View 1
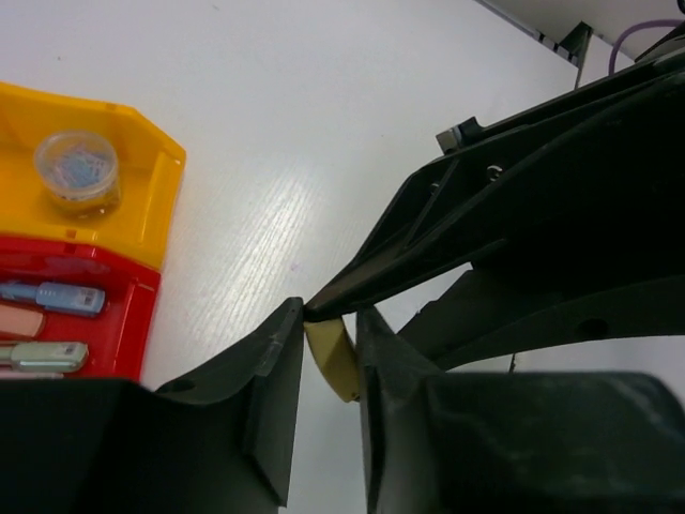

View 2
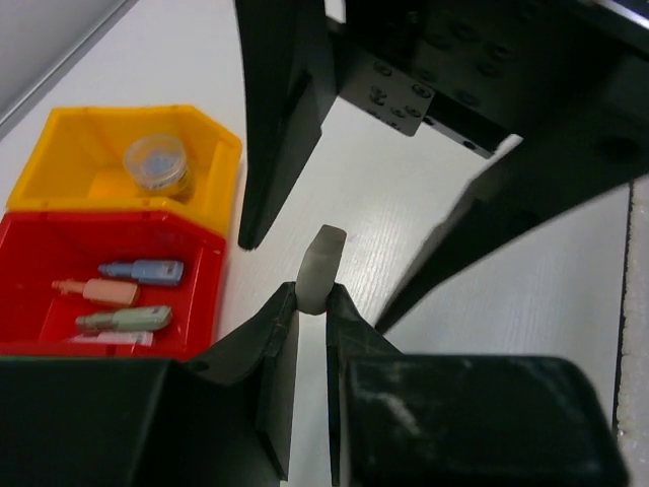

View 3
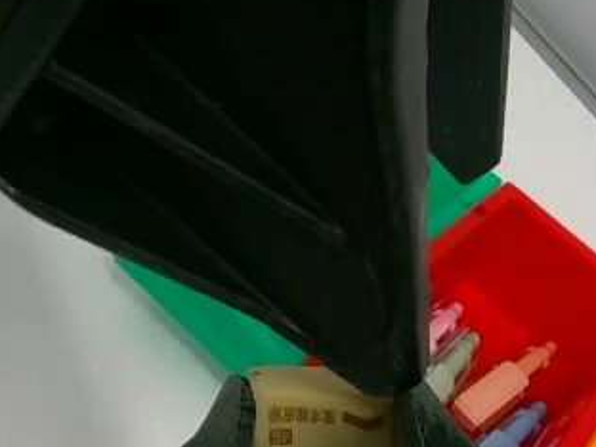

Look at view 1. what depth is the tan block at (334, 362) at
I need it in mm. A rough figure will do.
141 millimetres
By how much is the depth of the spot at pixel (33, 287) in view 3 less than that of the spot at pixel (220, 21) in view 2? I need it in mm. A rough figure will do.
145 millimetres
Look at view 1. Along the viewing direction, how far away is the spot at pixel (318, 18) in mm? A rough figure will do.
519 millimetres
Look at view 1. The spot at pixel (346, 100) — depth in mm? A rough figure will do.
495 millimetres
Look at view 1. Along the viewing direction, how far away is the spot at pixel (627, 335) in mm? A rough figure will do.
119 millimetres
